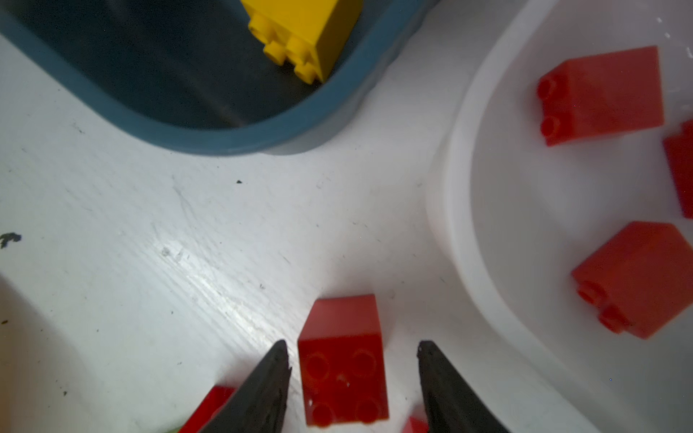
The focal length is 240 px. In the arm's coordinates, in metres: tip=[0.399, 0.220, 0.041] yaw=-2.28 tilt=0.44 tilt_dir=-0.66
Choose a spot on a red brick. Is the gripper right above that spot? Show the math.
Red brick: pixel (343, 375)
Where the gripper would land: (348, 354)
Error right in the picture ≈ -0.002 m
Error up in the picture ≈ -0.003 m
Picture right, in the arm's axes = (cos(yaw), sin(yaw)) = (cos(-2.28), sin(-2.28)) = (-0.651, -0.759)
Picture up, in the arm's axes = (-sin(yaw), cos(yaw)) = (0.759, -0.651)
Move = error right * picture right + error up * picture up = -0.002 * (-0.651, -0.759) + (-0.003) * (0.759, -0.651) = (-0.001, 0.003) m
New position = tip + move = (0.399, 0.220) + (-0.001, 0.003) = (0.398, 0.223) m
Length of the move = sqrt((-0.001)^2 + 0.003^2) = 0.003 m
Lined up (within 0.02 m)? 0.003 < 0.02, so yes
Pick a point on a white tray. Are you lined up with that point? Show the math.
White tray: pixel (455, 224)
Where the gripper would land: (348, 354)
Error right in the picture ≈ 0.028 m
Error up in the picture ≈ 0.049 m
Picture right, in the arm's axes = (cos(yaw), sin(yaw)) = (cos(-2.28), sin(-2.28)) = (-0.651, -0.759)
Picture up, in the arm's axes = (-sin(yaw), cos(yaw)) = (0.759, -0.651)
Move = error right * picture right + error up * picture up = 0.028 * (-0.651, -0.759) + 0.049 * (0.759, -0.651) = (0.019, -0.053) m
New position = tip + move = (0.399, 0.220) + (0.019, -0.053) = (0.418, 0.167) m
Length of the move = sqrt(0.019^2 + (-0.053)^2) = 0.056 m
Lined up (within 0.02 m)? 0.056 >= 0.02, so no
